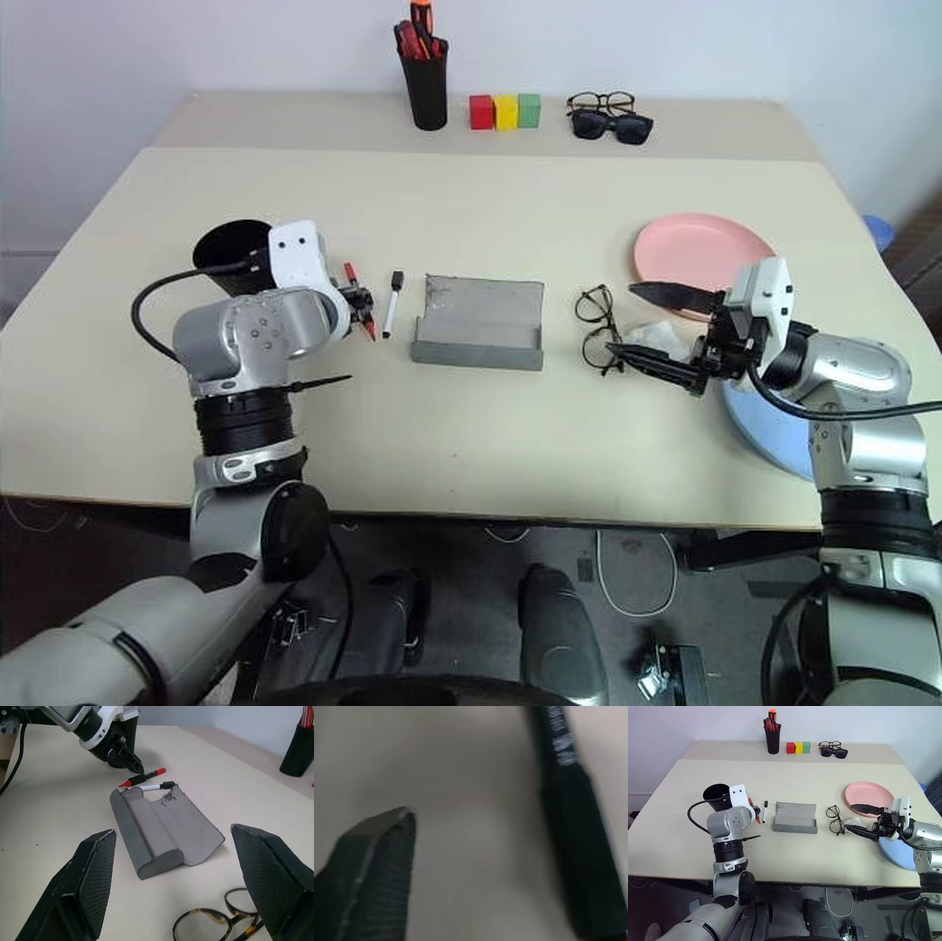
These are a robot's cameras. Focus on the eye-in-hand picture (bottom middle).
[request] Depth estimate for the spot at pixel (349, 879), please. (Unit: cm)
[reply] 7.0
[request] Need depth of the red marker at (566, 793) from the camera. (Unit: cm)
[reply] 11.7
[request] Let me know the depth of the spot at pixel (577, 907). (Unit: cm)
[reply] 11.3
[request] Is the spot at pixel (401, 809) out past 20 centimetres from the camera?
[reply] No
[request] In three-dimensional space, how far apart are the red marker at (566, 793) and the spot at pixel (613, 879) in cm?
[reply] 2.4
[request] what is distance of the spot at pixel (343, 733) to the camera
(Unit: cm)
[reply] 11.8
